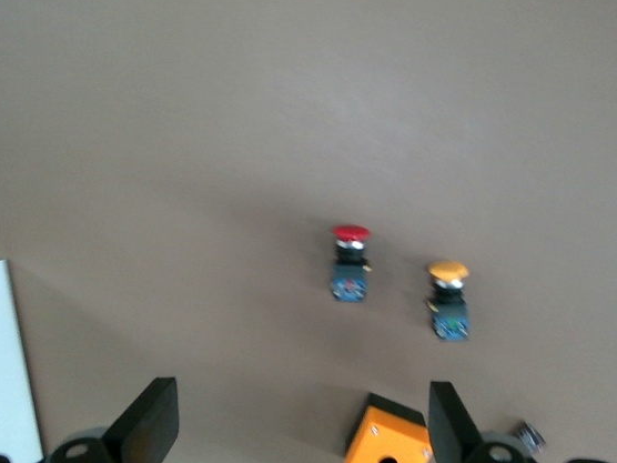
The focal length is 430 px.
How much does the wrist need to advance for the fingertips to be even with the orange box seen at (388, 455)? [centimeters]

26.3cm.

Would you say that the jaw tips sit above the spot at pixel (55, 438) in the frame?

Yes.

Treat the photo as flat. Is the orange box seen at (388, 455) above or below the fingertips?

The orange box seen at (388, 455) appears below the fingertips in the photo.

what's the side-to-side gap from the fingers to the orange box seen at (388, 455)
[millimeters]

Roughly 69mm to the right for the orange box seen at (388, 455).

